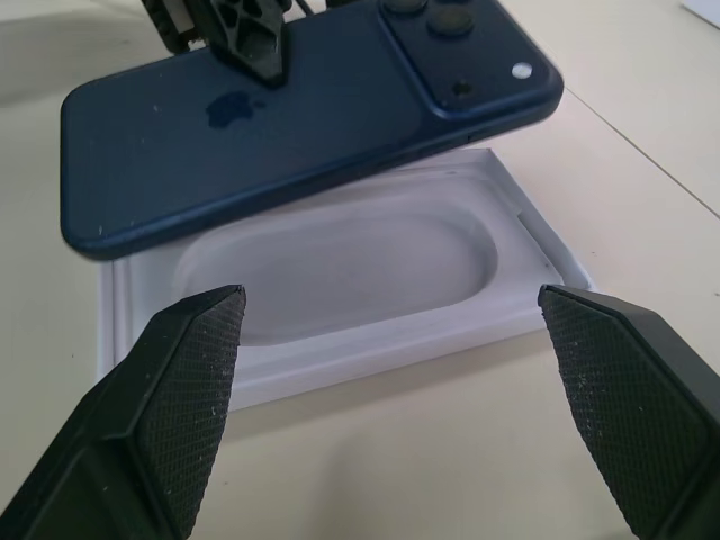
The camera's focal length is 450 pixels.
Has pixel <685, 344> got more than 2 in of space between it and the camera? (Y/N)
Answer: Y
Depth ordering question: pixel <583, 326> in front of pixel <422, 72> relative to the camera? (Y/N)
Answer: Y
Estimate the distance between the camera and pixel <258, 63>.
Answer: 6 in
How far away does pixel <368, 451> sit from the point where this was shot?
Answer: 6 in
